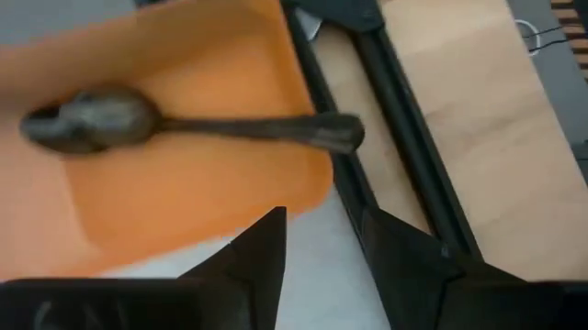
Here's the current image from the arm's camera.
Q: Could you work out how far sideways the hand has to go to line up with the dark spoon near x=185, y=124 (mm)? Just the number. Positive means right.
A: -90
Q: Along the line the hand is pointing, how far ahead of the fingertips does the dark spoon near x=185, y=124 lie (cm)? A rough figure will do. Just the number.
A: 12
